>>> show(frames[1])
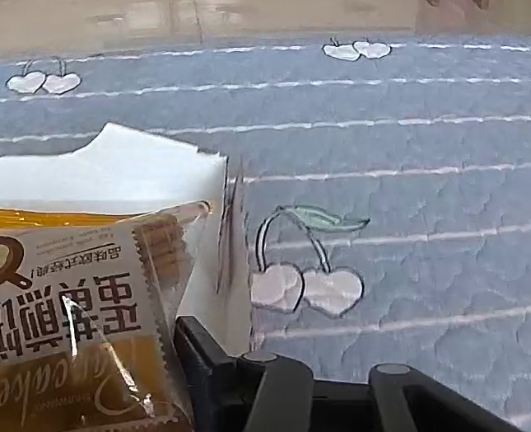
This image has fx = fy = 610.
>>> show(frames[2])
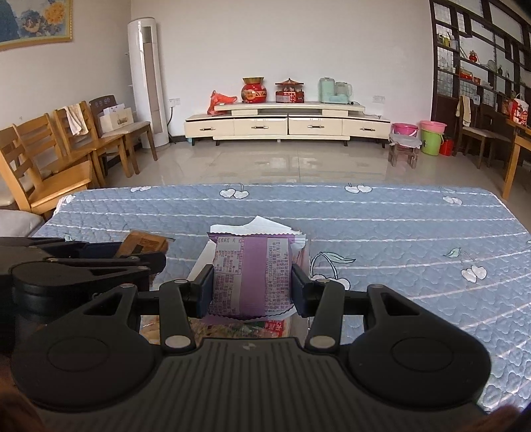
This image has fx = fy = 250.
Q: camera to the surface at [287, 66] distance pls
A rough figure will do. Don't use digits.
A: Two thousand one hundred forty-eight millimetres
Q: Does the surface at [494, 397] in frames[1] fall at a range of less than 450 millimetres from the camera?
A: Yes
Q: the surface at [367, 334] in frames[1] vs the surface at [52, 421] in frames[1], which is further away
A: The surface at [367, 334] in frames[1]
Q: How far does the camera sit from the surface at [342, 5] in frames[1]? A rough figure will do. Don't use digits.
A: One thousand nine hundred fifty-seven millimetres
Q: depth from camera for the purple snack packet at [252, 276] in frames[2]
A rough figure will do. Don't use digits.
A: One hundred twenty millimetres
